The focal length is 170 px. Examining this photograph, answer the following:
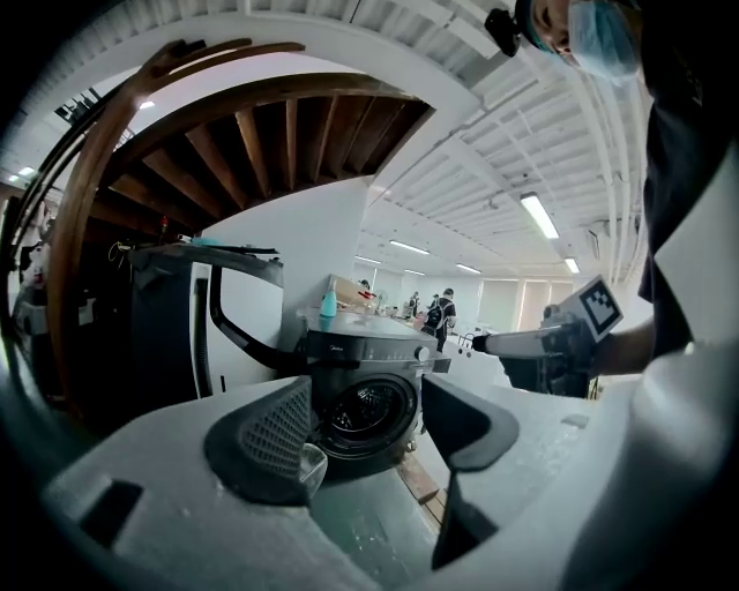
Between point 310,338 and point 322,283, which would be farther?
point 322,283

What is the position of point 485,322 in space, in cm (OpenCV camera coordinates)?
(396.0, 106.1, 526.7)

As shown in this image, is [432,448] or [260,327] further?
[432,448]

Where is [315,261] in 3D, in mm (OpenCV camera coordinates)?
(-608, -344, 1917)

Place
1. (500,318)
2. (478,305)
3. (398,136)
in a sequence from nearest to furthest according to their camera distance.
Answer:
(398,136) < (500,318) < (478,305)

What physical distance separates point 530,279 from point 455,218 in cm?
400.0

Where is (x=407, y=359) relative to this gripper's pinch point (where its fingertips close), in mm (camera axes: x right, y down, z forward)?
(152, 237, 597)

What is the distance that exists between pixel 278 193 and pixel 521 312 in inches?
261.51

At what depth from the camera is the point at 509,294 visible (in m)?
4.866

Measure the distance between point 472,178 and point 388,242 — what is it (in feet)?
10.338

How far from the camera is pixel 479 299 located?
561.8cm

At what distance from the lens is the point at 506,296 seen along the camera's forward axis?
4952 millimetres

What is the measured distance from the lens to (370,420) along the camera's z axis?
79.1cm

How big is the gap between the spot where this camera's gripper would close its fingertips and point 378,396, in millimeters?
837

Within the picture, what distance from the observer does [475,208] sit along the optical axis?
240.9 cm

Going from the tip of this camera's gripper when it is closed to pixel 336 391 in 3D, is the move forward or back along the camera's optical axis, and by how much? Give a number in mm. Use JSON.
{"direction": "forward", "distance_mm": 494}

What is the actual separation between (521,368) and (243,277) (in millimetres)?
795

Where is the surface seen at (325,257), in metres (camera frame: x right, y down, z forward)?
(-0.513, -0.391, 1.963)

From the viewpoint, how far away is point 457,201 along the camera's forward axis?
2375mm

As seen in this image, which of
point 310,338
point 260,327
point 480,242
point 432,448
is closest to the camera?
point 310,338

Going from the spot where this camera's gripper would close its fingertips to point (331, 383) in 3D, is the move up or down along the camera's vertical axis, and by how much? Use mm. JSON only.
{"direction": "down", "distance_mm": 289}

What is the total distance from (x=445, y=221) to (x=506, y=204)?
1.220 metres

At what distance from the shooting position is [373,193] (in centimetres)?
225.6

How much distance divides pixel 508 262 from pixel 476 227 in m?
2.394

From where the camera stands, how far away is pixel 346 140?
120.5 cm

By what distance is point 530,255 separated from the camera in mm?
3338

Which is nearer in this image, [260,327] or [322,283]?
[260,327]
